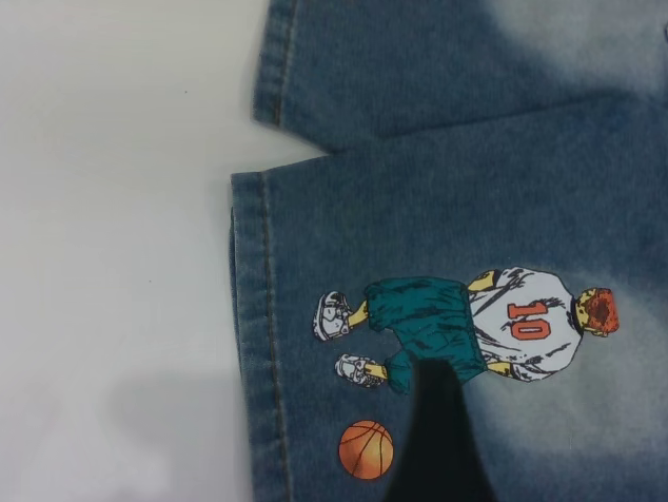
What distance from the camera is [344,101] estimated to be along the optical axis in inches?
14.16

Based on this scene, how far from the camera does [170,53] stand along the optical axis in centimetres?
35.8

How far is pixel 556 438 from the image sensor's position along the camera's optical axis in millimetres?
330

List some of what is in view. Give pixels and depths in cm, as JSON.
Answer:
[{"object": "leg", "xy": [440, 208], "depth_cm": 34.8}]

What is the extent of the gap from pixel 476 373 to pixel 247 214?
14.3 centimetres

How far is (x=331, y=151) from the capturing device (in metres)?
0.350

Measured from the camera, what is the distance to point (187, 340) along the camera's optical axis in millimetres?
313

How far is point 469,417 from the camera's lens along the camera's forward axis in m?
0.323

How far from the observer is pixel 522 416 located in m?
0.330

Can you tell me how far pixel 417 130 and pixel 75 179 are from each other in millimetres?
181

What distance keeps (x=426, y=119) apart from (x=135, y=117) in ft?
0.514

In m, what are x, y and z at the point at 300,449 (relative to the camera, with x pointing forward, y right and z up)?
(0.304, -0.016, -0.094)

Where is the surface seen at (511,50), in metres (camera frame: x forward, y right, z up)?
(0.382, 0.104, 0.118)

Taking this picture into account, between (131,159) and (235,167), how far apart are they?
0.053 meters

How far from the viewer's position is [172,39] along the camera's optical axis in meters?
0.361
